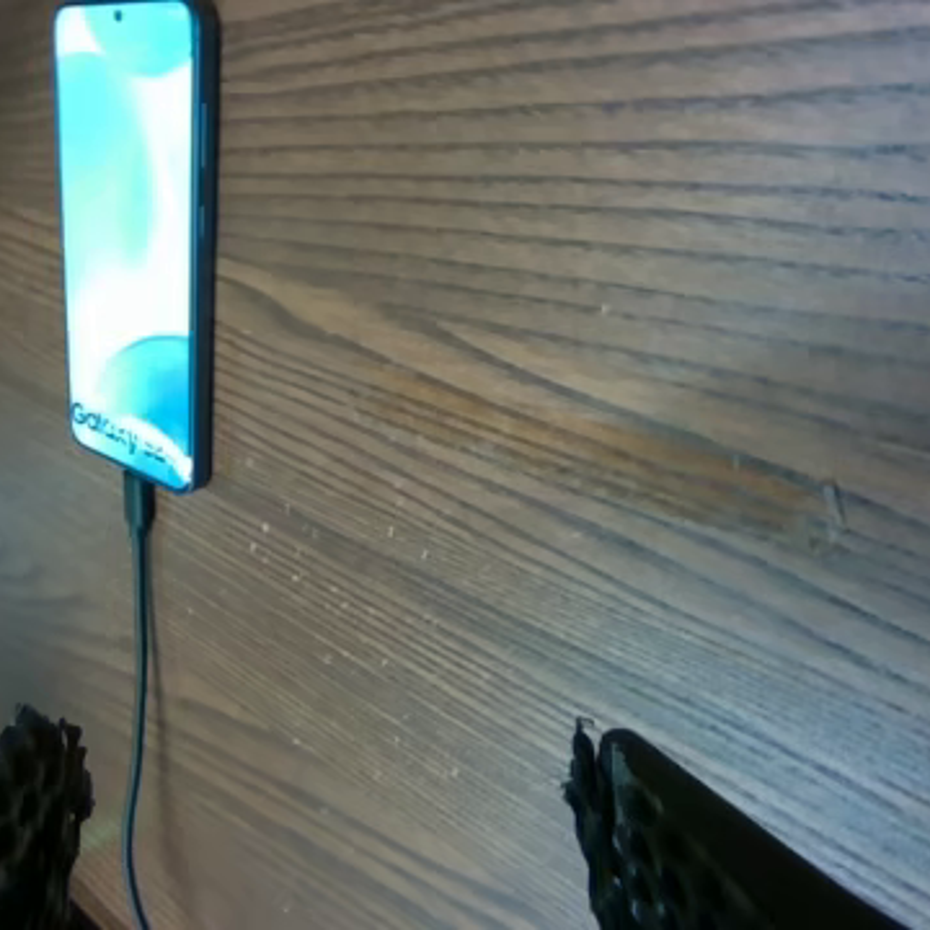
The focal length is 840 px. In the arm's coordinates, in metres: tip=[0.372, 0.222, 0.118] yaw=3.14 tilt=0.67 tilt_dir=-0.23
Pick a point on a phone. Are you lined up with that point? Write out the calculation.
Phone: at (138, 42)
Spot straight below the gripper: (690, 490)
Gap right in the picture ≈ -0.175 m
Gap up in the picture ≈ 0.111 m
Picture right, in the arm's axes = (cos(yaw), sin(yaw)) = (cos(3.14), sin(3.14)) = (-1.000, 0.002)
Picture up, in the arm's axes = (-sin(yaw), cos(yaw)) = (-0.002, -1.000)
Move = gap right * picture right + gap up * picture up = -0.175 * (-1.000, 0.002) + 0.111 * (-0.002, -1.000) = (0.175, -0.111) m
New position = tip + move = (0.372, 0.222) + (0.175, -0.111) = (0.547, 0.111) m
Length of the move = sqrt(0.175^2 + (-0.111)^2) = 0.207 m
Lined up (within 0.02 m)? 0.207 >= 0.02, so no
